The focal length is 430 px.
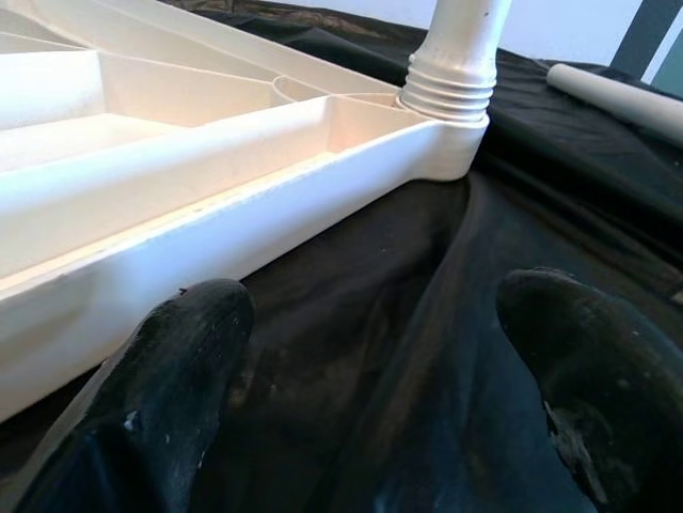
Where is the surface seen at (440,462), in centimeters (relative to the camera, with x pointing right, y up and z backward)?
(2.5, -5.3, -10.8)

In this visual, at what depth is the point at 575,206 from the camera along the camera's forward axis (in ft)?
0.786

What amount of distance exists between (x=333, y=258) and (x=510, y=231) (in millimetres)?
100

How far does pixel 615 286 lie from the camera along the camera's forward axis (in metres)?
0.198

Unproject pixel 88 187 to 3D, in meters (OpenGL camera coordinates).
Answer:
(-0.082, 0.021, -0.137)

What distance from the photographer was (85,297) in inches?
3.73

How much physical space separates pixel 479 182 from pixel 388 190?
70mm

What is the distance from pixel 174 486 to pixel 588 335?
70 millimetres

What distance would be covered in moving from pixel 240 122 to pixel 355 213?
2.59 inches

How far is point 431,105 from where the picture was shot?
0.736 ft

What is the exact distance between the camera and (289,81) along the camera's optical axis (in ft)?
0.844

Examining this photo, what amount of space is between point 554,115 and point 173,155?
1.164ft

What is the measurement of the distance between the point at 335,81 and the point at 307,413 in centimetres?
20.9

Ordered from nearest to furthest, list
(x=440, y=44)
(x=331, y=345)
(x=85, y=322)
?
(x=85, y=322) → (x=331, y=345) → (x=440, y=44)

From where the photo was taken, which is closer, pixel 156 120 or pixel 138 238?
pixel 138 238

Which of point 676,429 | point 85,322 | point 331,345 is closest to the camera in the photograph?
point 676,429

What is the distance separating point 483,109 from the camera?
0.756ft

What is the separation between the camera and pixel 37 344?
92mm

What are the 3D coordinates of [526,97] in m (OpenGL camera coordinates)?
(0.187, 0.156, -0.432)

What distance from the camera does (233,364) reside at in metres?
0.090

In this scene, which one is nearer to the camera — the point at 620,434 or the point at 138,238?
the point at 620,434

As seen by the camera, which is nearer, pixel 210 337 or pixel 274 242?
pixel 210 337

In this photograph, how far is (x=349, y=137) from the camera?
23.2cm
